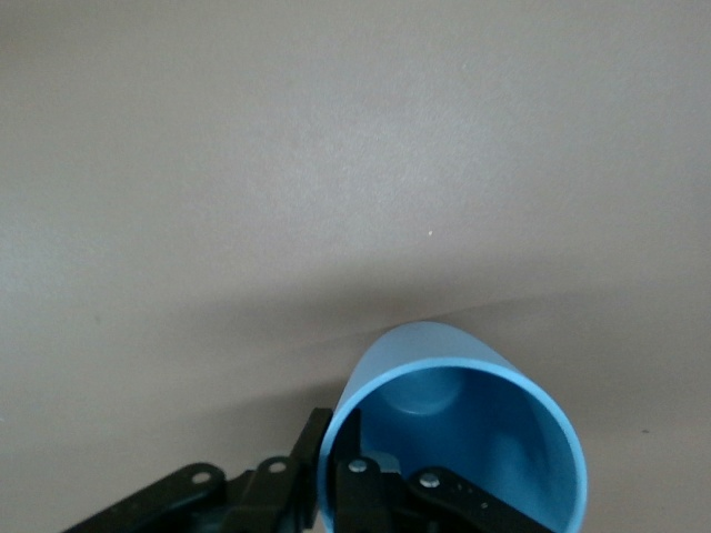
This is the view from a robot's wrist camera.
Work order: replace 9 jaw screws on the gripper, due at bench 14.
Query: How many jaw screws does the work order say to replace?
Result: The work order says to replace 9 jaw screws.
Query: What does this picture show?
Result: A black gripper is holding a light blue cup by its rim above a plain greyish-beige surface.
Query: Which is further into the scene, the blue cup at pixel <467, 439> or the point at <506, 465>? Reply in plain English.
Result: Between the blue cup at pixel <467, 439> and the point at <506, 465>, the greater distance from the camera belongs to the blue cup at pixel <467, 439>.
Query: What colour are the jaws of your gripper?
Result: They are black.
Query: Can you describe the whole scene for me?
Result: My black gripper is at the bottom of the view, with its jaws on either side of the wall of a light blue cup. The open end of the cup faces the camera, and its inside looks empty. Behind it is a plain greyish-beige surface with soft shadows and a few tiny specks.
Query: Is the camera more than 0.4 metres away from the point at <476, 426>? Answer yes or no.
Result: No
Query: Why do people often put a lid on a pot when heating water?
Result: A lid keeps heat in, so the water boils sooner.
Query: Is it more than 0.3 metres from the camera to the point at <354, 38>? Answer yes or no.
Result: No
